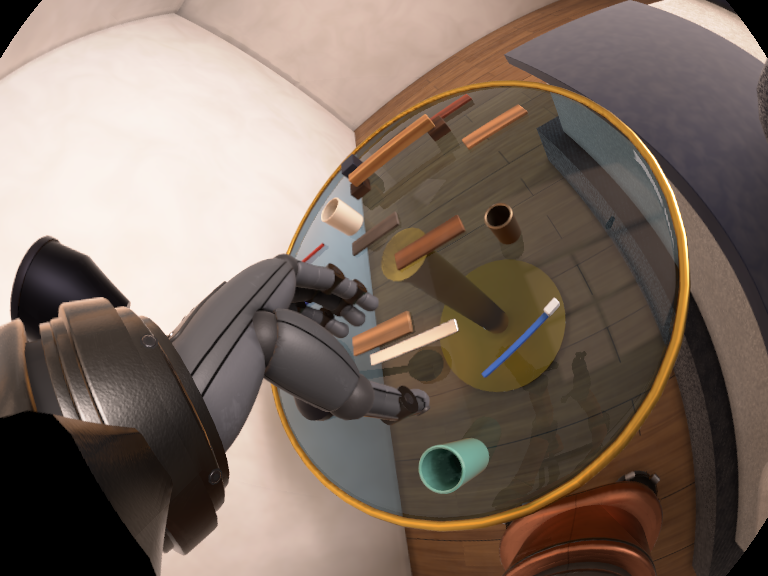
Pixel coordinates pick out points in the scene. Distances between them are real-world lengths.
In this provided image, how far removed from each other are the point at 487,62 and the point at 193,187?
8.114ft

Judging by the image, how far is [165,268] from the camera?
705mm

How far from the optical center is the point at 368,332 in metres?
0.508

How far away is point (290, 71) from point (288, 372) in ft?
10.537

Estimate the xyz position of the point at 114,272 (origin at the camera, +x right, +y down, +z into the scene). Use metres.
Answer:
(-0.844, -0.049, 0.541)

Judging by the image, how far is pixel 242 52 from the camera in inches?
66.26

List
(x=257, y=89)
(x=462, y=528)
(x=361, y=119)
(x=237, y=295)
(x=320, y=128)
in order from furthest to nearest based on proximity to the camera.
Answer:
(x=361, y=119)
(x=320, y=128)
(x=257, y=89)
(x=462, y=528)
(x=237, y=295)

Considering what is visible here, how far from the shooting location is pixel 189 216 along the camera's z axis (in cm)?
85.0

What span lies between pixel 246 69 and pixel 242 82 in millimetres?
346

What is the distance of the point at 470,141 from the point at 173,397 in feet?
2.006

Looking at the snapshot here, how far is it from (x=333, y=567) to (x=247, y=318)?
3.772 feet

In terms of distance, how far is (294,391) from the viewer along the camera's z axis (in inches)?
3.05

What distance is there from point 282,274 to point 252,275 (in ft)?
0.043

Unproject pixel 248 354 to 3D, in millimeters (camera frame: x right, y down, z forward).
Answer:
(-36, 18, 64)

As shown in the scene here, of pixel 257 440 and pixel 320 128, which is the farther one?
pixel 320 128

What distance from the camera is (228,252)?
0.949 metres

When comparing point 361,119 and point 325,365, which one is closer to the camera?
point 325,365

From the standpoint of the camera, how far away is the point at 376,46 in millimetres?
1989

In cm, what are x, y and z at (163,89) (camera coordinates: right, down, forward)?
(-125.9, -113.3, 86.1)

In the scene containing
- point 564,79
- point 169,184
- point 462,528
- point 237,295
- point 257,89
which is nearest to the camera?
point 237,295

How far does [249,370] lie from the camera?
0.062 metres

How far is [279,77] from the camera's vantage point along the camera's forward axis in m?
2.020

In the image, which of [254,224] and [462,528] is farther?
[254,224]
